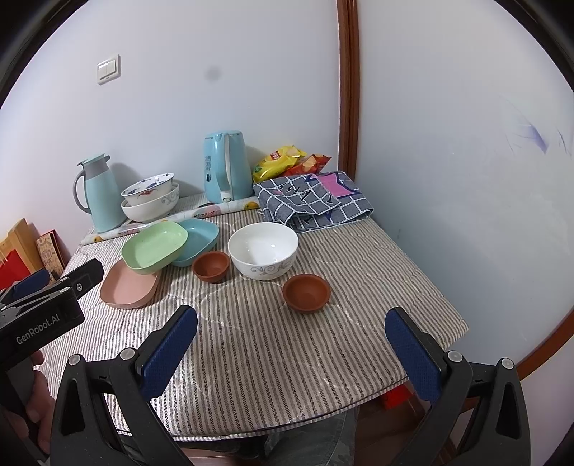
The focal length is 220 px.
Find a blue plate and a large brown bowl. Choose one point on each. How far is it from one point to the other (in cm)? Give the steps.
Blue plate: pixel (202, 233), depth ≈ 48.7 cm
Large brown bowl: pixel (305, 291), depth ≈ 35.1 cm
Difference in the image plane ≈ 25.3 cm
Depth difference = 48.7 - 35.1 = 13.6 cm
Total distance = √(difference in the image plane² + depth difference²) = √(25.3² + 13.6²) = 28.7 cm
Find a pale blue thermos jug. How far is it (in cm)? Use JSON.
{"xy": [228, 180], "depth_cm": 55.4}
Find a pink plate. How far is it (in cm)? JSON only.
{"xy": [124, 288], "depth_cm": 35.3}
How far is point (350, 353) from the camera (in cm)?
27.5
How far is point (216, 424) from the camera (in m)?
0.190
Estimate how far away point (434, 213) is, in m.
0.463
